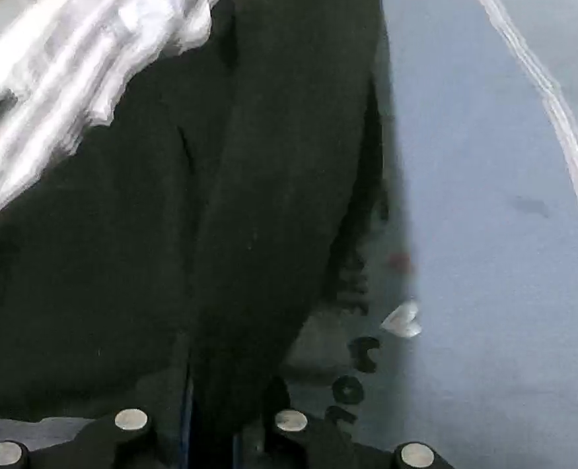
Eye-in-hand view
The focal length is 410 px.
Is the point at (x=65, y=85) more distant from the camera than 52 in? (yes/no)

No

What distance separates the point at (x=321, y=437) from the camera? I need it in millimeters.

The camera is 77 mm from the point at (x=321, y=437).

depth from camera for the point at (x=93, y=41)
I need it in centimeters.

I'd say 61 cm.

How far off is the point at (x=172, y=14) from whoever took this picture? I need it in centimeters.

Maybe 57 cm.

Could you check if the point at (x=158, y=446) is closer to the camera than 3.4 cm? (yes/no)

No

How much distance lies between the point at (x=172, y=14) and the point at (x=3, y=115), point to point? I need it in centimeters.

Approximately 33 cm.

